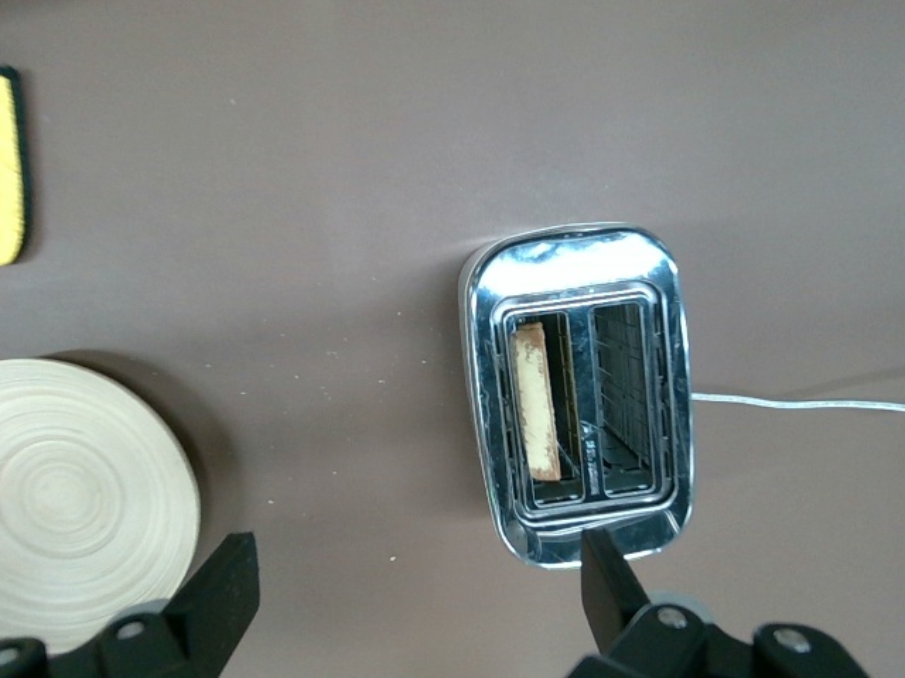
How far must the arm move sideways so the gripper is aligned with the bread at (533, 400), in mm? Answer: Right by 69 mm
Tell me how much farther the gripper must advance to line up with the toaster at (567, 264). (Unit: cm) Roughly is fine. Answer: 22 cm
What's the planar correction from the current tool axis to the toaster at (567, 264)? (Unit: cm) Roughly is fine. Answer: Right by 9 cm and up by 9 cm
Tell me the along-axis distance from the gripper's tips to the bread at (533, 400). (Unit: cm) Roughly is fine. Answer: 23 cm
